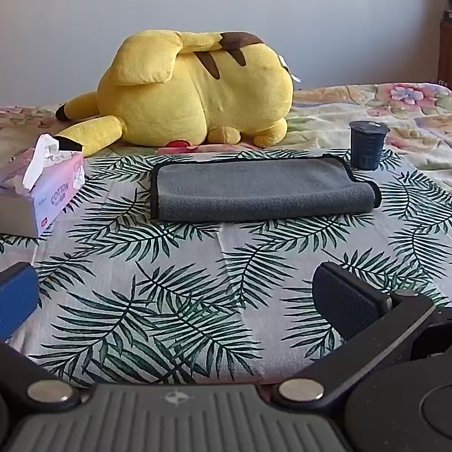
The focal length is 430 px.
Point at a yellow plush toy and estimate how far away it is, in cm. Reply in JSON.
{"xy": [217, 87], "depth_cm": 80.9}
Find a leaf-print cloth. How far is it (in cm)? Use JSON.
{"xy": [144, 299], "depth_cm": 37.8}
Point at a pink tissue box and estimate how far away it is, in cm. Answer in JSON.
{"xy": [4, 211], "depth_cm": 47.2}
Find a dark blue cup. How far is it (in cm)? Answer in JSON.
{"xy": [367, 136], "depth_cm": 62.7}
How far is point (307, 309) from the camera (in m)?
0.35
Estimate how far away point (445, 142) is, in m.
0.80
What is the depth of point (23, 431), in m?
0.05
